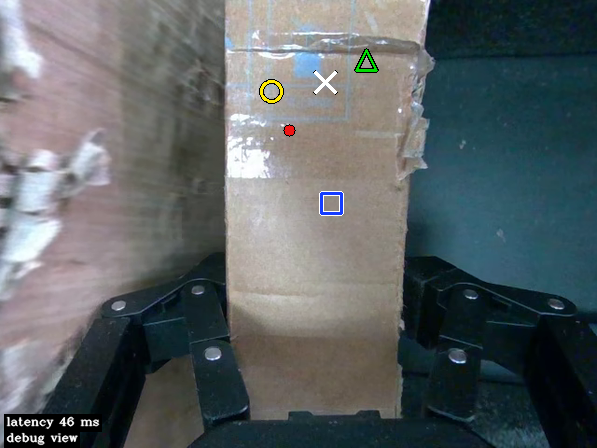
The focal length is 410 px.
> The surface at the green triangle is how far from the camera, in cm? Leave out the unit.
10.5
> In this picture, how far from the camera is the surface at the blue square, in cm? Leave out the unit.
11.1
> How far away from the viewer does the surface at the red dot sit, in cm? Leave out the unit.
10.9
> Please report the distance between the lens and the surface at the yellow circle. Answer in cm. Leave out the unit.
10.8
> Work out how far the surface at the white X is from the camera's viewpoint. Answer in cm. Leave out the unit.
10.7
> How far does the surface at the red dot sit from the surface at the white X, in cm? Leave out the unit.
1.6
